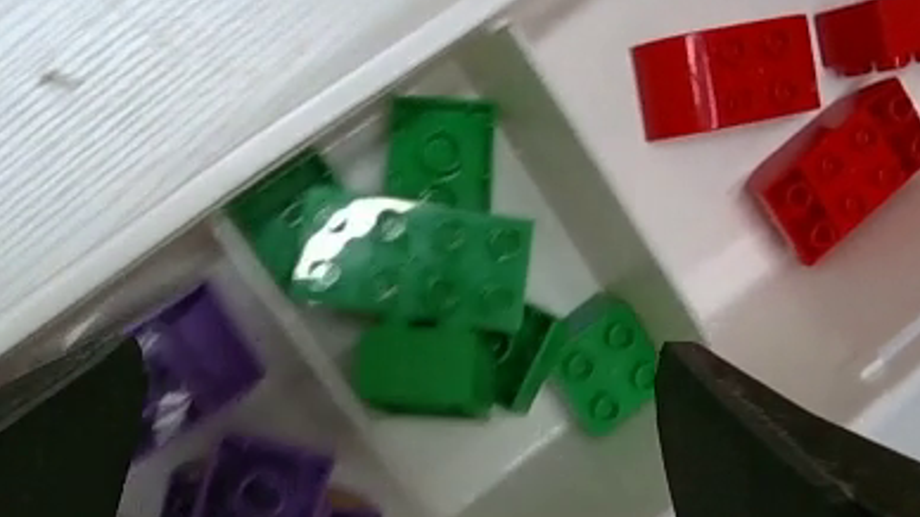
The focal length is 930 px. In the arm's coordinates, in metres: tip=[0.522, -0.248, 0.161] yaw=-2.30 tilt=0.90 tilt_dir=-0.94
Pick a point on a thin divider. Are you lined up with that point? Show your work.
Thin divider: pixel (404, 496)
Spot straight below the gripper: (313, 311)
Error right in the image: about 0.032 m
Error up in the image: about -0.063 m
Image right, in the arm's axes = (cos(yaw), sin(yaw)) = (cos(-2.30), sin(-2.30)) = (-0.666, -0.746)
Image up, in the arm's axes = (-sin(yaw), cos(yaw)) = (0.746, -0.666)
Move = error right * image right + error up * image up = 0.032 * (-0.666, -0.746) + (-0.063) * (0.746, -0.666) = (-0.068, 0.018) m
Goal = tip + move = (0.522, -0.248) + (-0.068, 0.018) = (0.454, -0.230) m
Length of the move = sqrt((-0.068)^2 + 0.018^2) = 0.070 m
Lined up (within 0.02 m)? 0.070 >= 0.02, so no
